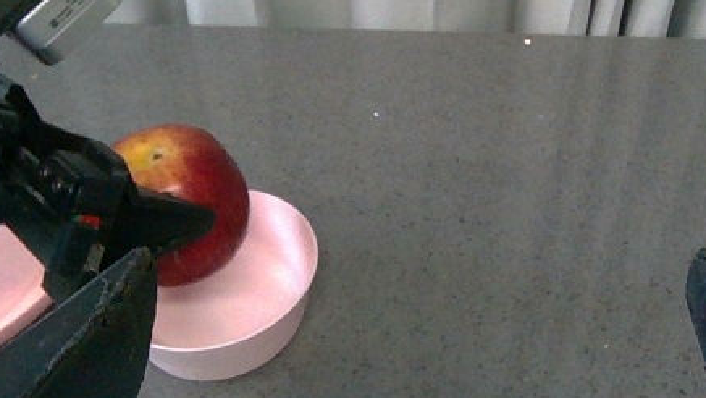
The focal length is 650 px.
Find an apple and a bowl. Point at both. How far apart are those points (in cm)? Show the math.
Apple: at (172, 159), depth ≈ 34.6 cm
Bowl: at (223, 324), depth ≈ 38.5 cm
Difference across the image ≈ 10.3 cm
Depth difference = 38.5 - 34.6 = 3.9 cm
Total distance = √(difference across the image² + depth difference²) = √(10.3² + 3.9²) = 11.0 cm
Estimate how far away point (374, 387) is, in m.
0.351
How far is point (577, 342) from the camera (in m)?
0.375
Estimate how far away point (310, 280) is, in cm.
36.5
